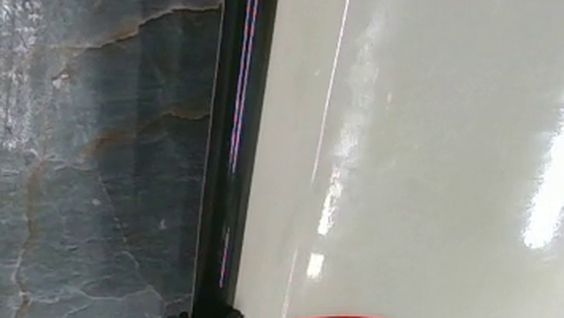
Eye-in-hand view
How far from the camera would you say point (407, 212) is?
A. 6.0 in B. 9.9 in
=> A
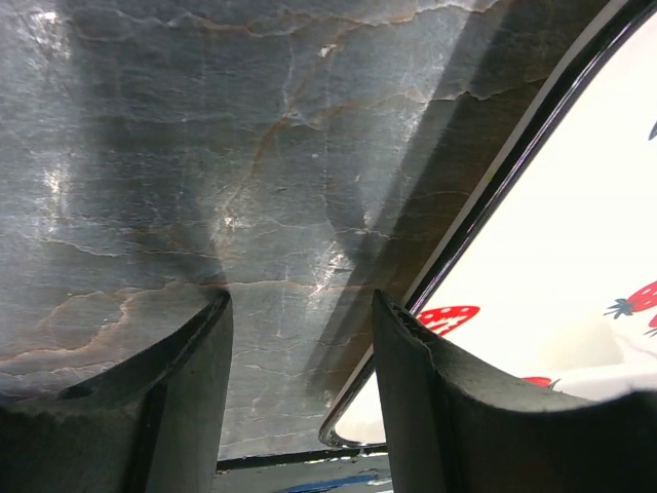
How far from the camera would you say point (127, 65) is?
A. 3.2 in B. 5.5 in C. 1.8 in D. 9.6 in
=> A
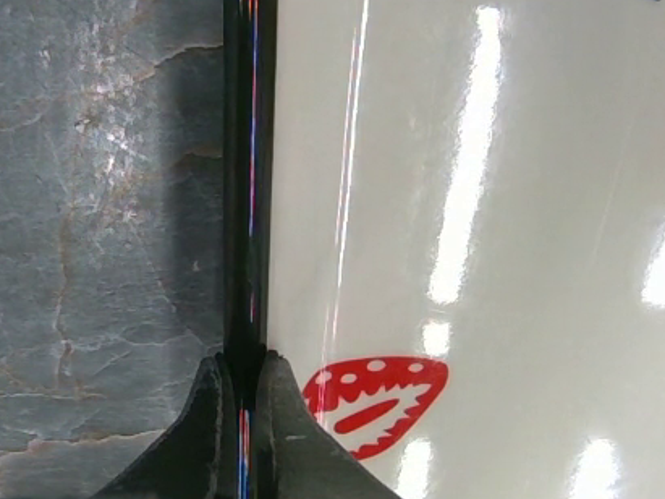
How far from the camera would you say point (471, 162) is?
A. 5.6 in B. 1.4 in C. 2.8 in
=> A
